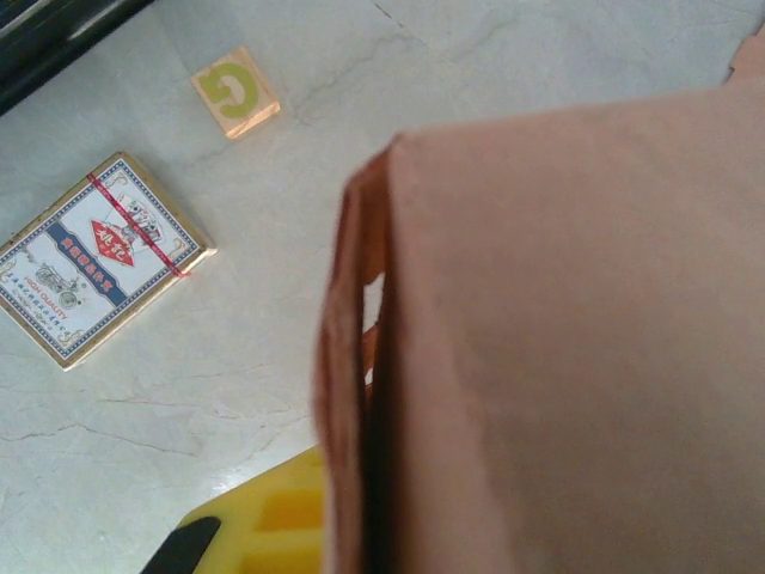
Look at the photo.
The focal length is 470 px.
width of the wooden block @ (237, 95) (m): 0.029
